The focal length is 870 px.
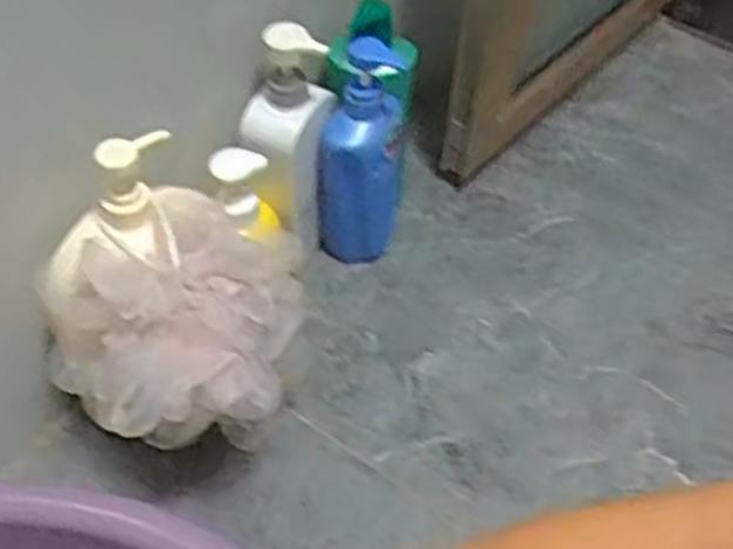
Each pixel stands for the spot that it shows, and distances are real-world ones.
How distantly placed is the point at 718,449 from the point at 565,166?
1.210 ft

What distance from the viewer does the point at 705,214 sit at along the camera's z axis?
0.98m

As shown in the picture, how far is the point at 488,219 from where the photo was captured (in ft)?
3.21

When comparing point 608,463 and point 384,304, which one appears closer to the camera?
point 608,463

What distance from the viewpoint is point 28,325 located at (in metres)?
0.75

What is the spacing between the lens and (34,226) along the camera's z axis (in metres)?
0.73

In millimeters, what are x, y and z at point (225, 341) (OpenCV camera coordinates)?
(-96, 46, 593)

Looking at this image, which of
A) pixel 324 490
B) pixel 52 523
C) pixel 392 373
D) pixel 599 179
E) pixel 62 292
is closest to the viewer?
pixel 52 523

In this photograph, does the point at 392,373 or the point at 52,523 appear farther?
the point at 392,373

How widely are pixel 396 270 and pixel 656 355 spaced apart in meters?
0.28

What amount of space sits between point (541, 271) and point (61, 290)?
0.52 m

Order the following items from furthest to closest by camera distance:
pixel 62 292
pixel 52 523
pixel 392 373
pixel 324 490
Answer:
pixel 392 373 > pixel 324 490 > pixel 62 292 > pixel 52 523

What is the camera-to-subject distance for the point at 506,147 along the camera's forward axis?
995 millimetres

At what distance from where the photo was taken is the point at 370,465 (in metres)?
0.77

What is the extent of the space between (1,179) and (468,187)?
1.699ft

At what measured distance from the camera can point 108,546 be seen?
52.1 centimetres

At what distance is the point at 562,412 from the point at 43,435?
47.1 cm

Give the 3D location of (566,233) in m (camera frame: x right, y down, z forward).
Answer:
(0.224, -0.046, 0.966)

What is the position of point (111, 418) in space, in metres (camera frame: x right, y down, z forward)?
(-0.169, 0.096, 0.579)

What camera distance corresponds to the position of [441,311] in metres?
0.90

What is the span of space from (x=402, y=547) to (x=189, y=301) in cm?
29.1

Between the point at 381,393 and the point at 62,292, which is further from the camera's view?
the point at 381,393

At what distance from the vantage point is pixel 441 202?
1.00m
